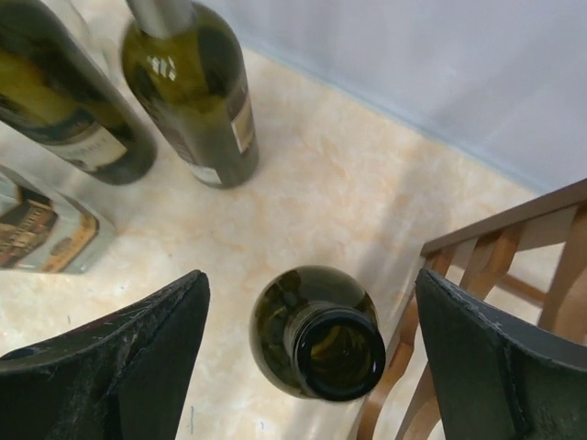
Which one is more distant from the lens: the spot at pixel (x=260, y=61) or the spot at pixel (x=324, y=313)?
the spot at pixel (x=260, y=61)

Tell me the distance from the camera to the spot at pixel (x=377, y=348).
117 mm

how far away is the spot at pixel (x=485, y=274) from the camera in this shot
265 mm

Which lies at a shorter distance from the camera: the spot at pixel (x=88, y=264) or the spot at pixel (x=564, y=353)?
the spot at pixel (x=564, y=353)

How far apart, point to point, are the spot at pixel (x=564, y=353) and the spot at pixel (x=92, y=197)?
435 mm

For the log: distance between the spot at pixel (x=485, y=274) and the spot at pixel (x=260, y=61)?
334 mm

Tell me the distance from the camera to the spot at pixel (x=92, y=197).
420 mm

